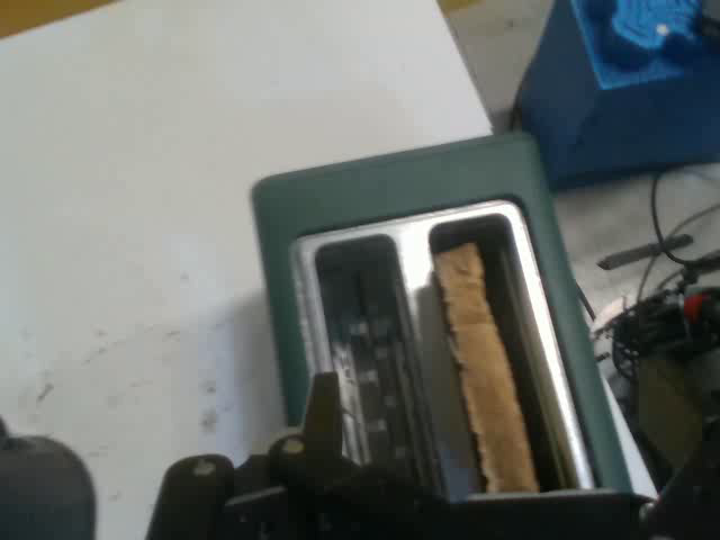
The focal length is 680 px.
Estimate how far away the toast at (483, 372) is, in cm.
21.8
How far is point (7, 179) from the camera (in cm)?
46.8
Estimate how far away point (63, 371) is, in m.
0.431
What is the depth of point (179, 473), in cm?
12.0
